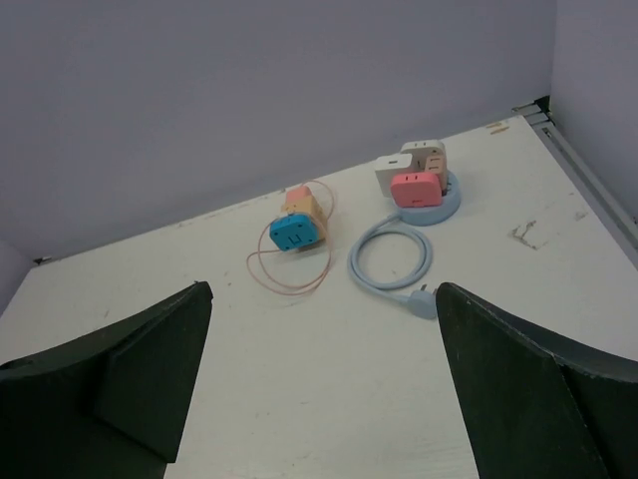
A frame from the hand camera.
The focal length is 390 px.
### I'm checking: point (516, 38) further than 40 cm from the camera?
yep

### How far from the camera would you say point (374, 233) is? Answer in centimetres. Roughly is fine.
59 cm

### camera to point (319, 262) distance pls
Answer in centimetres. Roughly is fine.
60 cm

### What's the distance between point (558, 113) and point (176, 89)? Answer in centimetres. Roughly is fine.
65 cm

